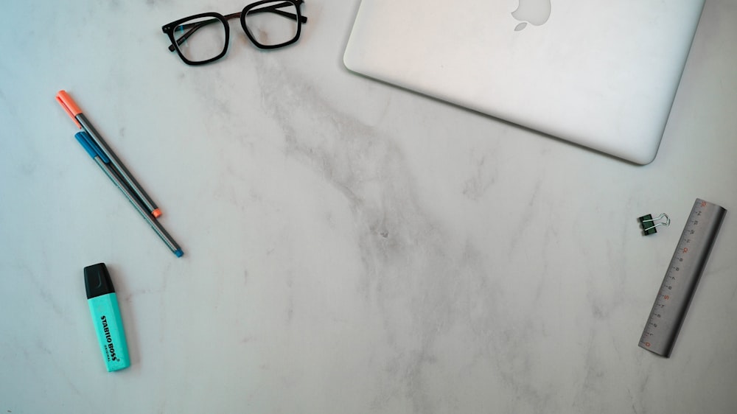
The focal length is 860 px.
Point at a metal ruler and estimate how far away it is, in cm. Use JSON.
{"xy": [682, 278], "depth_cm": 88.3}
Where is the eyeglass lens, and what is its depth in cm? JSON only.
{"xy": [200, 38], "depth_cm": 88.5}
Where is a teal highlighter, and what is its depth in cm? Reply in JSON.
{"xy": [106, 317], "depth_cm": 83.1}
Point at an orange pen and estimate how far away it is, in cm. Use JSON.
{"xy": [106, 149], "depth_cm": 85.0}
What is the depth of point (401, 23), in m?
0.861
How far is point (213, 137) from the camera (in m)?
0.870
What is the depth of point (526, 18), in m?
0.862
